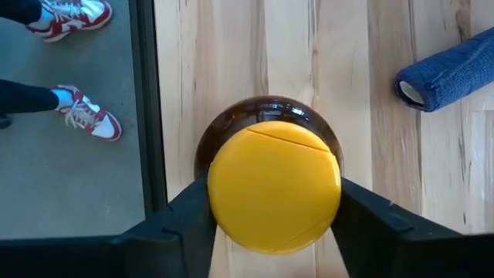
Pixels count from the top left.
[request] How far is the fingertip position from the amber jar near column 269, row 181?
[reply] Looks like 2.5 cm.
